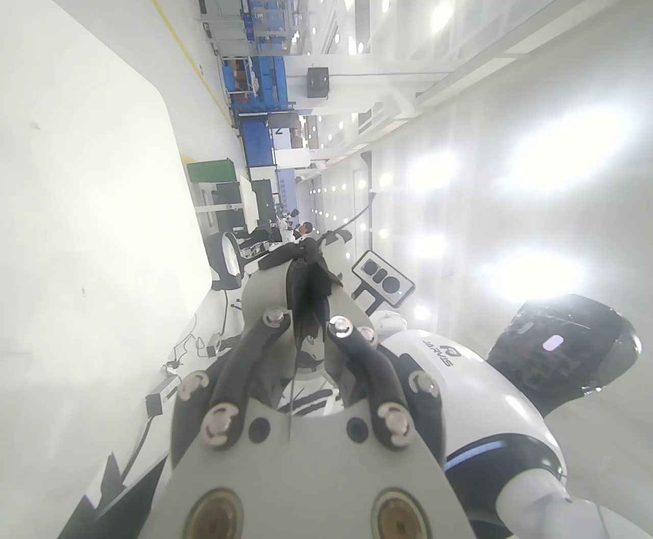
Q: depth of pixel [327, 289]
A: About 4.7 inches
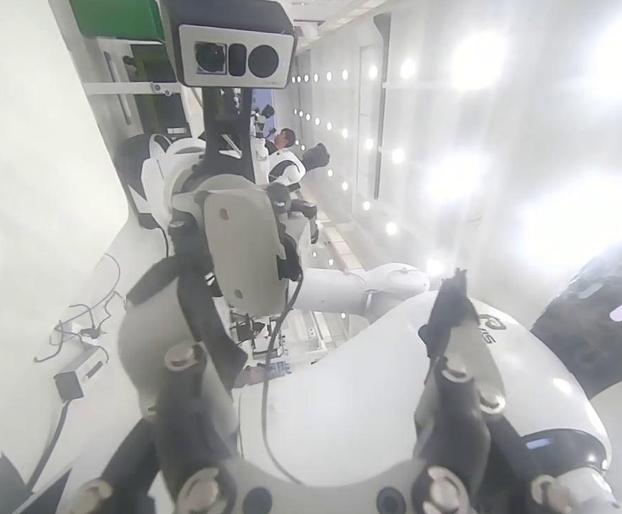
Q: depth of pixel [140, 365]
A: About 3.5 inches
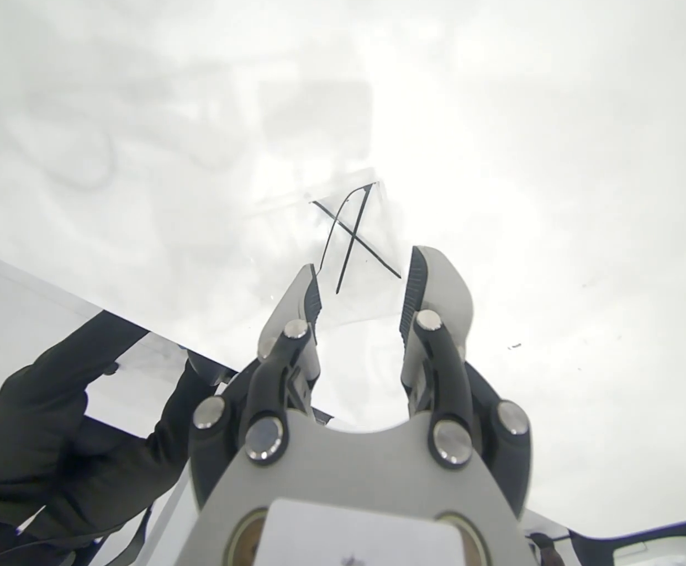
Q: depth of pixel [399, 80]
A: About 5.3 inches
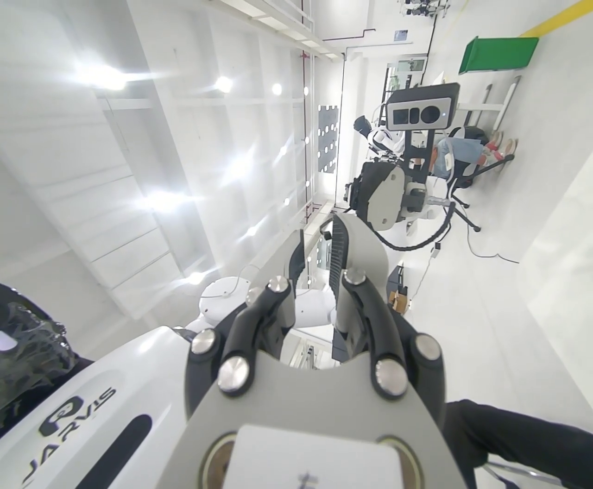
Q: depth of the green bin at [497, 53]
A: About 67.9 inches
